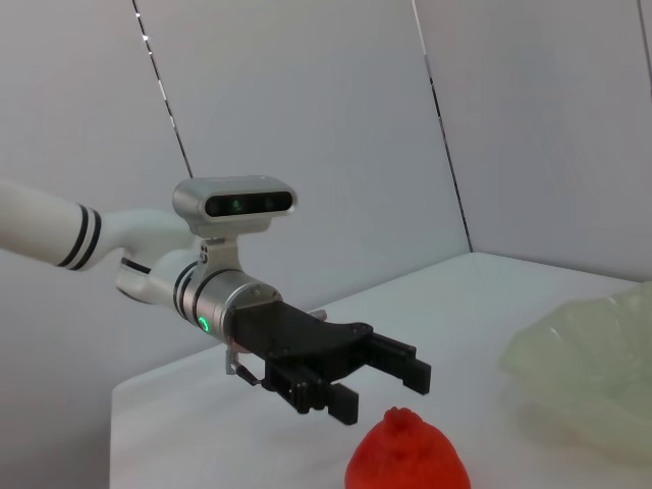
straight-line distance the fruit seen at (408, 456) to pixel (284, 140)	0.62 meters
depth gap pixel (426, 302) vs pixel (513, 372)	0.39 meters
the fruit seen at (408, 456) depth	0.40 meters
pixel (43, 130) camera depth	0.83 meters
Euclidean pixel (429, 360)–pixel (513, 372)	0.20 meters
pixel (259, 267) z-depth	0.95 meters
